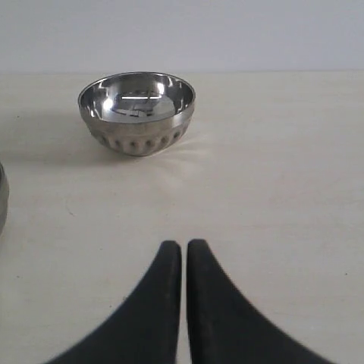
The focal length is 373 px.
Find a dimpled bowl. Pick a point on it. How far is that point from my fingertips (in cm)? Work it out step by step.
Where the fingertips would meet: at (185, 266), depth ≈ 12.0 cm
Dimpled bowl: at (137, 111), depth ≈ 46.5 cm
Forward = object depth - fingertip depth = 46.5 - 12.0 = 34.5 cm
Right of the fingertips ≈ -6.2 cm
Down from the fingertips ≈ -10.1 cm
Straight-line distance = sqrt(forward^2 + right^2 + down^2) = sqrt(34.5^2 + (-6.2)^2 + (-10.1)^2) = 36.5 cm
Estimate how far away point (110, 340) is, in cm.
6.5
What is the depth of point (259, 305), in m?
0.294
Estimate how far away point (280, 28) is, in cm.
62.1
